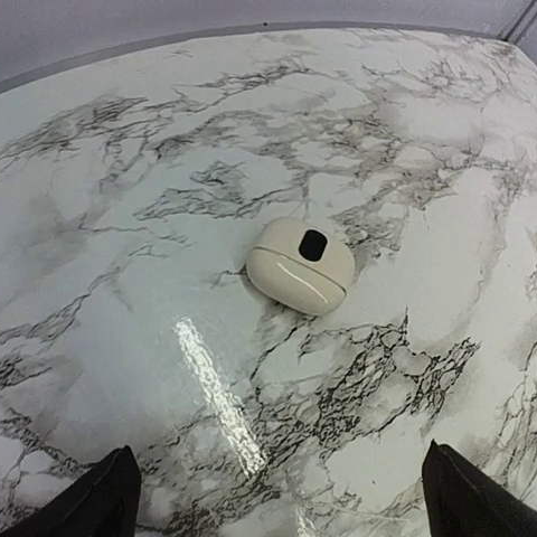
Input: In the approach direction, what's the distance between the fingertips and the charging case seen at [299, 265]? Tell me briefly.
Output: Approximately 10.4 cm.
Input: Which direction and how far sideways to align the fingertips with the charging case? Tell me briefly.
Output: Probably 0.9 cm right.
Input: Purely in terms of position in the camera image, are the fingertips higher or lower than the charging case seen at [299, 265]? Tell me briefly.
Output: The fingertips are lower in the camera image.
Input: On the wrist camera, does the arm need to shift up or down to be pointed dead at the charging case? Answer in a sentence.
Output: The gripper should go up.
